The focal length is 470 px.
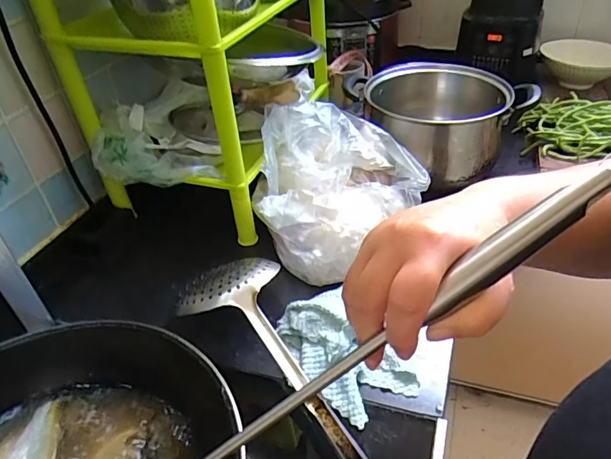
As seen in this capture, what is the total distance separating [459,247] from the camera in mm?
239

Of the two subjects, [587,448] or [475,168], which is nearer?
[587,448]

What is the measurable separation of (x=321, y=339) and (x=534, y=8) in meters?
0.918

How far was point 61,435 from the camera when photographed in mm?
416

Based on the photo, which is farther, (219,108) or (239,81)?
(239,81)

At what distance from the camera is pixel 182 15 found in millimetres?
604

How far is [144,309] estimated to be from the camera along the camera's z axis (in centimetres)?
70.4

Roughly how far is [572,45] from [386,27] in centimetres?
46.4

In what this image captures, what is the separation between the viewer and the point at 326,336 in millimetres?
551

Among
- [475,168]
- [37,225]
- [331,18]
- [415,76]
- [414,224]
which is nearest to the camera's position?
[414,224]

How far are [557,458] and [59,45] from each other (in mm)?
721

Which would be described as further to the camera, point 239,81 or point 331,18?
point 331,18

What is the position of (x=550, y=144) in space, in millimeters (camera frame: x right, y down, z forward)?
(458, -159, 842)

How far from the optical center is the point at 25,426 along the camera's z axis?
16.71 inches

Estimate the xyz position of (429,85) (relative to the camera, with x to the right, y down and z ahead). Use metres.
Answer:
(0.258, -0.299, 0.953)

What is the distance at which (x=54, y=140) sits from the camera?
2.322ft

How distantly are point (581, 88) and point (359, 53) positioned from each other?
52.5 centimetres

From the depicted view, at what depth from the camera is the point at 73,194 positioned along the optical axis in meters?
0.766

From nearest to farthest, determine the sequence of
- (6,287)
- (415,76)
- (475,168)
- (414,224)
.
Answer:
(414,224) → (6,287) → (475,168) → (415,76)

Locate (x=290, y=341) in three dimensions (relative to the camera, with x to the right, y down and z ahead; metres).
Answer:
(-0.018, 0.135, 0.568)

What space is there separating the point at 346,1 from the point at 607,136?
0.624m

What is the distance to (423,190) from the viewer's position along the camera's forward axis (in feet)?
2.104

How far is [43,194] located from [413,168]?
54.0 centimetres
